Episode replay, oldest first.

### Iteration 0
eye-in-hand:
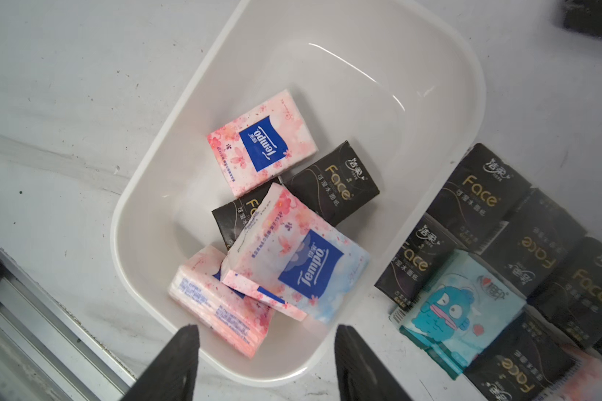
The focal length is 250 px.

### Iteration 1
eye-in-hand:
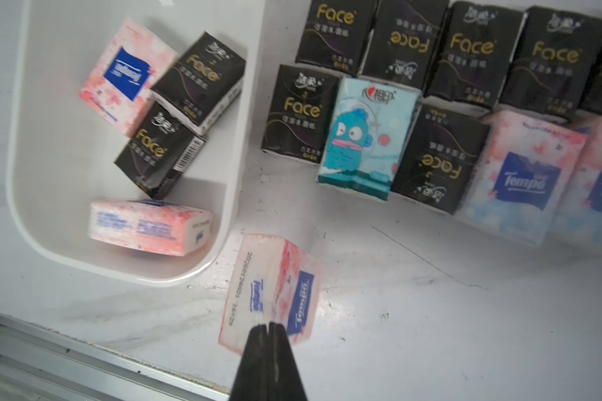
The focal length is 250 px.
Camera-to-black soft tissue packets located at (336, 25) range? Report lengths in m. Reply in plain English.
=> The camera is 0.180 metres from the black soft tissue packets located at (336, 25).
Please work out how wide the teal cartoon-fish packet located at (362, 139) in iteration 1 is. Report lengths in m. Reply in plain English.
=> Something like 0.053 metres.
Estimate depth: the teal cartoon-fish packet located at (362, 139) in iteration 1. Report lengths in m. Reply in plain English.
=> I'd say 0.172 metres.
